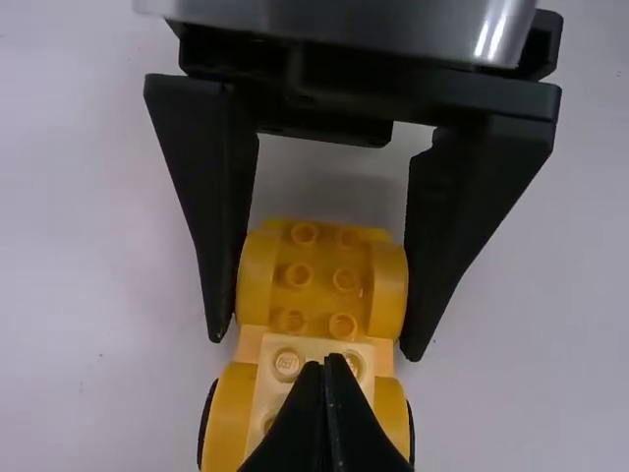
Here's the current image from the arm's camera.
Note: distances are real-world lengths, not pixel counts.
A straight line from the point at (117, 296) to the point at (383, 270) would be 10 cm long.
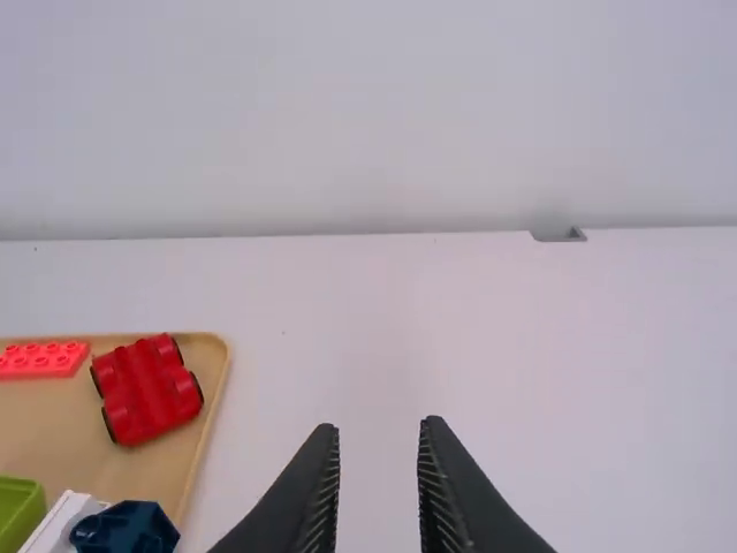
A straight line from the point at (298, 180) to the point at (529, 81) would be 29 cm long.
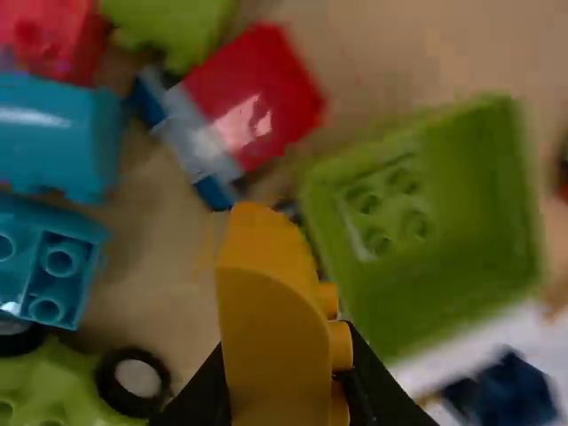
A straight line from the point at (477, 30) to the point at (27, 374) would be 20 cm long.
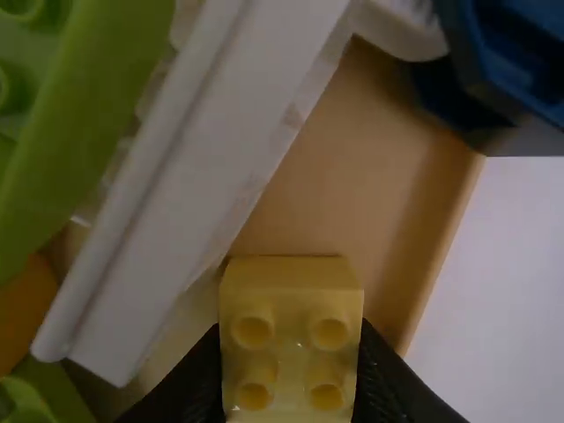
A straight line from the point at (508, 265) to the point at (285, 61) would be 10 cm long.
